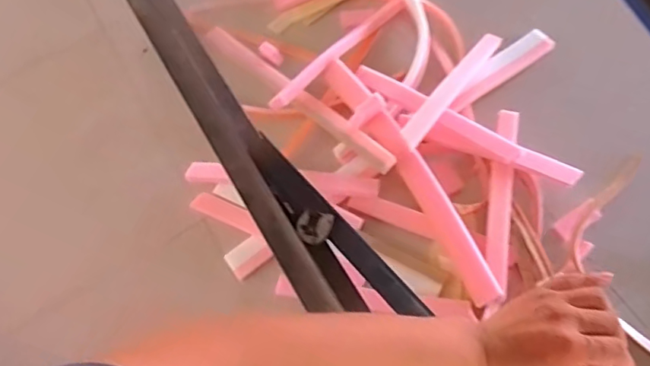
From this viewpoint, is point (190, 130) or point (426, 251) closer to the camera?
point (426, 251)

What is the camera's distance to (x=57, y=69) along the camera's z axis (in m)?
1.673

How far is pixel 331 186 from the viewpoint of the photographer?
1.440 metres

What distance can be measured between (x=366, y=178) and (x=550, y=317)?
3.326ft

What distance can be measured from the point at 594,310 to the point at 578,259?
0.923 metres

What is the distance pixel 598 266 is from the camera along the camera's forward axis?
4.212 feet

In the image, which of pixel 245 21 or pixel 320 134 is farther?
pixel 245 21

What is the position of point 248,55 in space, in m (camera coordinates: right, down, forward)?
(-0.236, -0.401, 1.674)

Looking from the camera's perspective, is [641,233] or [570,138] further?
[570,138]

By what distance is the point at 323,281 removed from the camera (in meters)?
0.890

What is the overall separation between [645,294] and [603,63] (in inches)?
24.38

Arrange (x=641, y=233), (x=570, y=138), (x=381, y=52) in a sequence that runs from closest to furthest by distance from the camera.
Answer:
(x=641, y=233) < (x=570, y=138) < (x=381, y=52)

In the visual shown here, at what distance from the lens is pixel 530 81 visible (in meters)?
1.561

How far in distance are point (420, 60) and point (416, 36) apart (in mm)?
124

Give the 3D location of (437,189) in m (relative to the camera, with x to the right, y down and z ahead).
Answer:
(0.293, 0.018, 1.352)

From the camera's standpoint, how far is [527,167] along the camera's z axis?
1.343 m

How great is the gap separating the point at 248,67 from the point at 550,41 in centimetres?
92.6

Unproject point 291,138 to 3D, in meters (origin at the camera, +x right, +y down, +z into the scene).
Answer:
(-0.088, -0.122, 1.466)

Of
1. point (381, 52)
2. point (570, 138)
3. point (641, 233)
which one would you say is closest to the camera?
point (641, 233)

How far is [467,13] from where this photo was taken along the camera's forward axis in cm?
173.2

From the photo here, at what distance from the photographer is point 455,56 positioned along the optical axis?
1.518 m

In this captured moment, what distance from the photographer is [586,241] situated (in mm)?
1292

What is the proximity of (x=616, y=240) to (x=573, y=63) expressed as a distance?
20.49 inches
